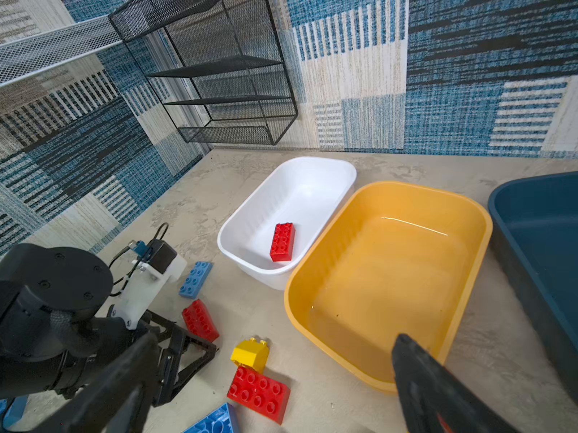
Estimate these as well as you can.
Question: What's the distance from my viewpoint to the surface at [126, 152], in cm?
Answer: Around 65.7 cm

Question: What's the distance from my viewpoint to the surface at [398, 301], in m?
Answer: Around 0.310 m

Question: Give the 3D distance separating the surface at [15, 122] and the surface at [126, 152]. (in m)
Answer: Around 0.216 m

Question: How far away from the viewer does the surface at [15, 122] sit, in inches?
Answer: Around 18.6 in

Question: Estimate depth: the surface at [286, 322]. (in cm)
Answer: Around 33.3 cm

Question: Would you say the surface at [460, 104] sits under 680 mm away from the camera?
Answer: Yes

